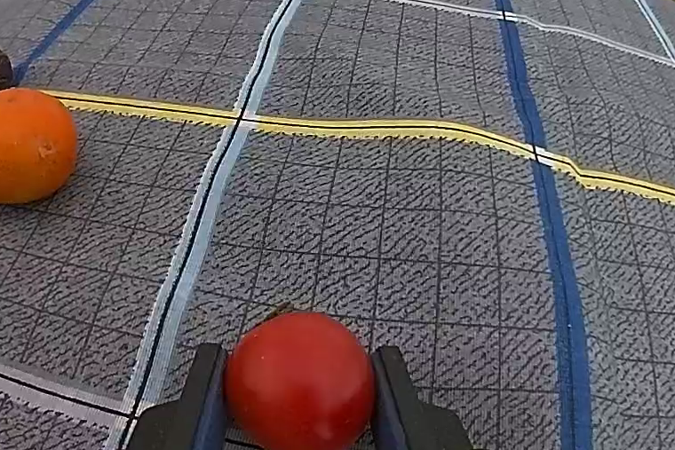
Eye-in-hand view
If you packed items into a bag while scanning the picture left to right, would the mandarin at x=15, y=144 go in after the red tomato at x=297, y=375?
No
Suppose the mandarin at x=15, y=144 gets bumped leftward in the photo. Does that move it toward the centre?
No
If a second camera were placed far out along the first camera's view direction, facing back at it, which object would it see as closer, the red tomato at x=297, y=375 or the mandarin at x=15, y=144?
The mandarin
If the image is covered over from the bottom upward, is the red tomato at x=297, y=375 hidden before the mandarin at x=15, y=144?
Yes
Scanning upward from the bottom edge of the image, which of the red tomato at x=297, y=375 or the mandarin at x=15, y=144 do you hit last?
The mandarin
